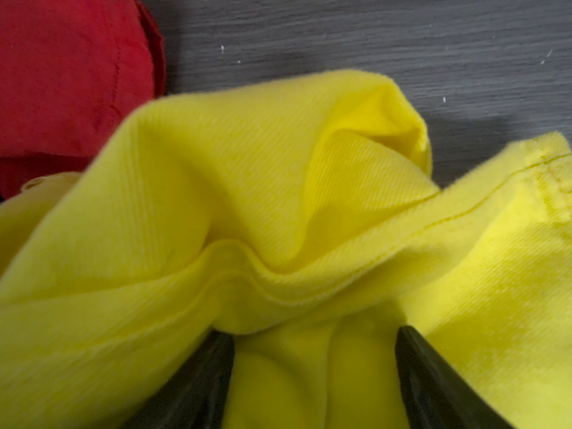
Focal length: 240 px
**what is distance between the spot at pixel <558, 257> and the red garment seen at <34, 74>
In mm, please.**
223 mm

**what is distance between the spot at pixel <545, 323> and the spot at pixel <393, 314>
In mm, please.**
56 mm

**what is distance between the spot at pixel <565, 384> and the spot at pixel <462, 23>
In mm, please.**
158 mm

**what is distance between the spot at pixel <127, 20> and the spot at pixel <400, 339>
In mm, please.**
176 mm

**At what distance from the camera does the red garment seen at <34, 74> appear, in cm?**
10.9 cm

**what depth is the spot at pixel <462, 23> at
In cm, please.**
11.7 cm

